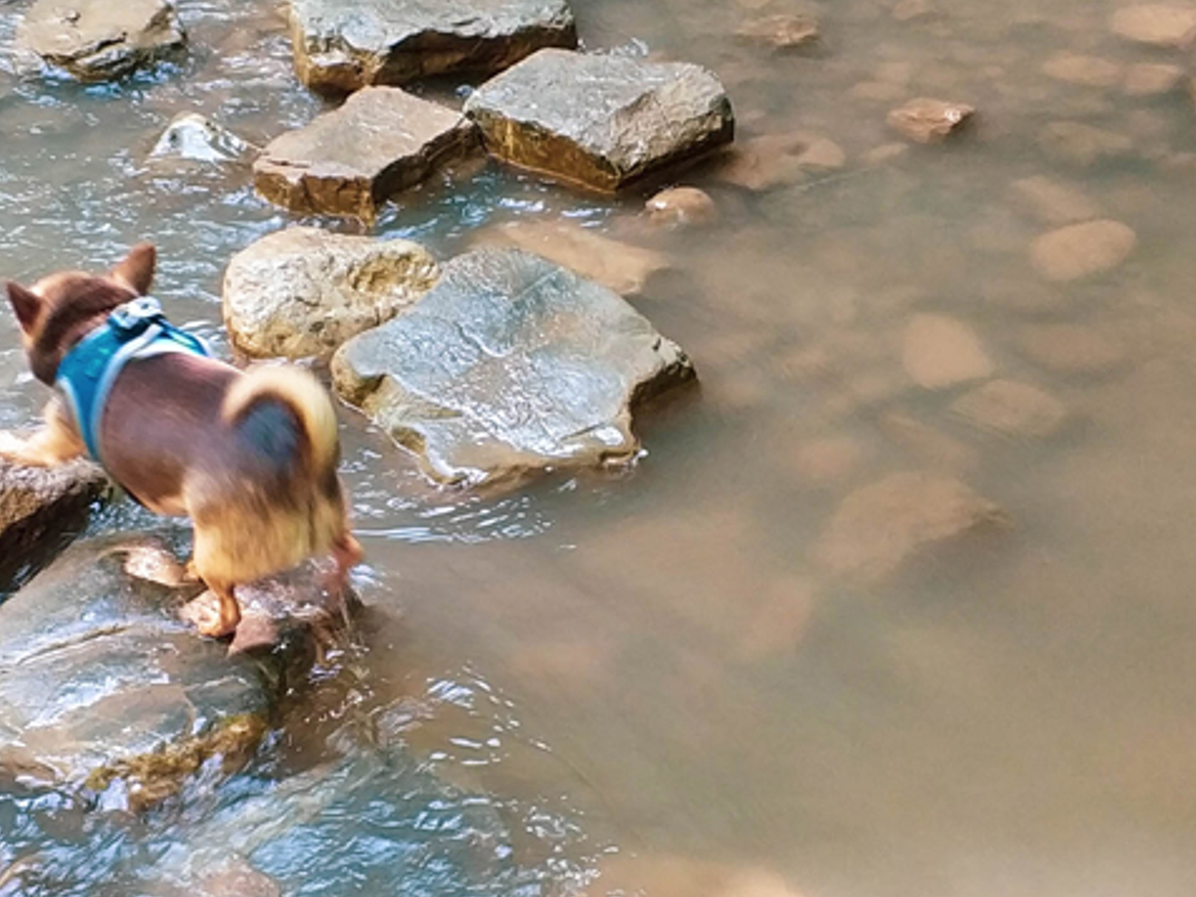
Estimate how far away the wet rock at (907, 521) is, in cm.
355.1
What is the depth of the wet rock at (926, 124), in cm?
484.0
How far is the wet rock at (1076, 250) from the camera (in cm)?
434.8
